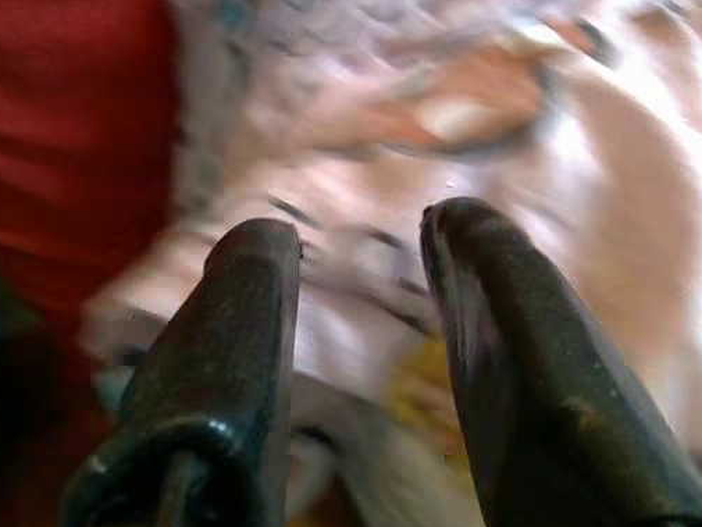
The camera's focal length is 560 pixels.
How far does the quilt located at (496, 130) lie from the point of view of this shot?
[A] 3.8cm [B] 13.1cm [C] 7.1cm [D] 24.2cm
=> D
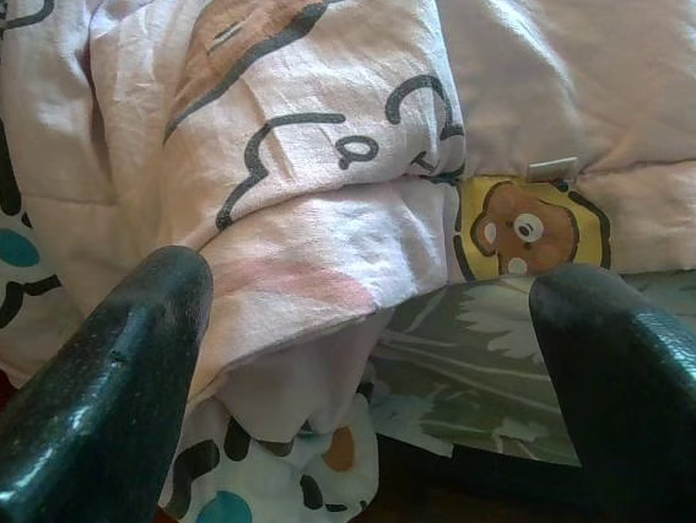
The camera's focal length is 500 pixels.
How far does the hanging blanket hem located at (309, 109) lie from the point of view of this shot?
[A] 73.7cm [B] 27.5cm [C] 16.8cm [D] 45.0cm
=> C
